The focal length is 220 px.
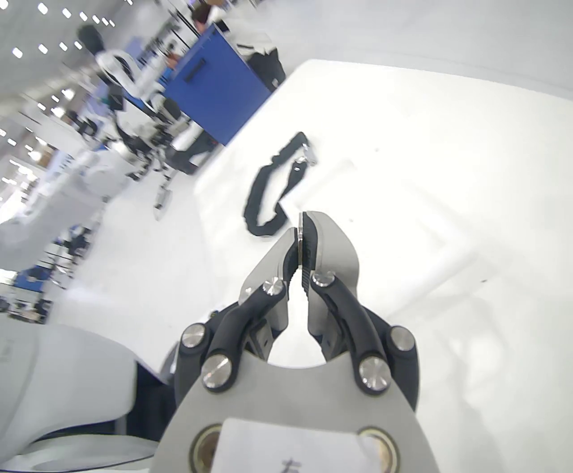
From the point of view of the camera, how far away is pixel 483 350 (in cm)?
19.5

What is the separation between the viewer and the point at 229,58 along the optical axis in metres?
1.11

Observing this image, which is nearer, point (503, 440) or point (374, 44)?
point (503, 440)

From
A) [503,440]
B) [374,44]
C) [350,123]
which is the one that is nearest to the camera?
[503,440]

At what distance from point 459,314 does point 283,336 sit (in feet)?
0.74

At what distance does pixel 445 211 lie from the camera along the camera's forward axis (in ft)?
0.87

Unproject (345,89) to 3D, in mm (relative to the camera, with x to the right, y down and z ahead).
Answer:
(128, -324, 499)

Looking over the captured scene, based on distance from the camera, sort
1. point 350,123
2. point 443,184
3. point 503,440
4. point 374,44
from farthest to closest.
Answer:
point 374,44, point 350,123, point 443,184, point 503,440

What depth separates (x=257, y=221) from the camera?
0.47 metres

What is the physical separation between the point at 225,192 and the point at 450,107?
536 millimetres

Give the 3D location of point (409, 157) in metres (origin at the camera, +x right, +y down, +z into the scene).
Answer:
(0.183, -0.108, 0.331)

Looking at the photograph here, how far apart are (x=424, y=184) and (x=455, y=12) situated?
1826 mm

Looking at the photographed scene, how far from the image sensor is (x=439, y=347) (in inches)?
8.46

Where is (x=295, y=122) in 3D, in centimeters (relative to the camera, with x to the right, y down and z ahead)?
(1.2, -27.7, 56.7)

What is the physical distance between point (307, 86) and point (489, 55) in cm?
112.3

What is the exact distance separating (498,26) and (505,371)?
68.99 inches

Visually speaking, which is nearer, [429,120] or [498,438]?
[498,438]

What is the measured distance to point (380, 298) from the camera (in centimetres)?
25.3

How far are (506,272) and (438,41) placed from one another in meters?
1.68

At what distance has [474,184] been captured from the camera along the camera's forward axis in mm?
261

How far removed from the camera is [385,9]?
5.631ft

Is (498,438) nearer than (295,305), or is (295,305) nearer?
(498,438)

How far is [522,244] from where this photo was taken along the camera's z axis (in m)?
0.21
